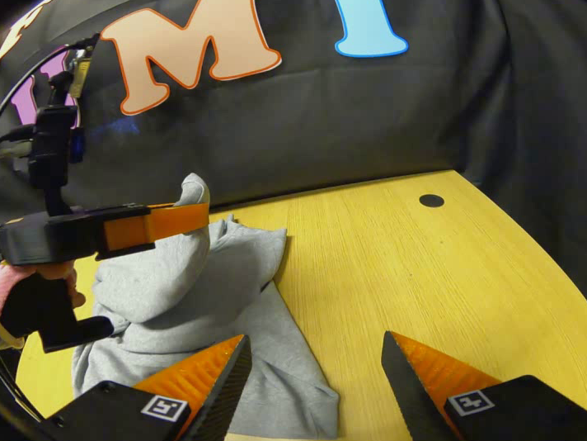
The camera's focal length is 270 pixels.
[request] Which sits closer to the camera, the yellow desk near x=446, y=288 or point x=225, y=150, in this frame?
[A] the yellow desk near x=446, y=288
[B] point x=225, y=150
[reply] [A]
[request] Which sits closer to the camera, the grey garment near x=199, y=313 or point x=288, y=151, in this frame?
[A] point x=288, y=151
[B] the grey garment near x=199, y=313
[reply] [B]
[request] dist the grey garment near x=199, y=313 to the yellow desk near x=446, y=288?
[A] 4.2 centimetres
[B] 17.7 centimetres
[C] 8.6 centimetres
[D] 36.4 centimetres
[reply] [D]
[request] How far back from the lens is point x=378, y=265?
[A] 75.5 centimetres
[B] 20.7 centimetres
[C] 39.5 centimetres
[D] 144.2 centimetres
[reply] [C]
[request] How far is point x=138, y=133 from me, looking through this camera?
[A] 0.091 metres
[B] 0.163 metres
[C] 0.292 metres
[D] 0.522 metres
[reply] [D]
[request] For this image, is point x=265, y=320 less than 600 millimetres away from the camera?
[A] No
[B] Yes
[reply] [B]
